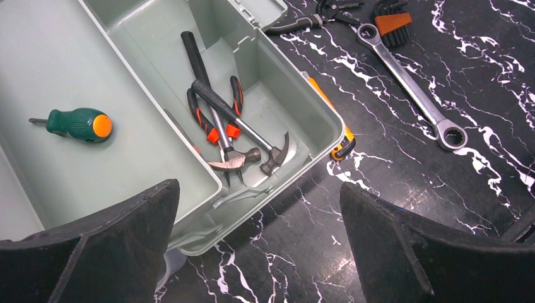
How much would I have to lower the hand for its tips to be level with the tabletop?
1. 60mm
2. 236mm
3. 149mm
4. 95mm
2
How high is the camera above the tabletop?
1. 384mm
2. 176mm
1
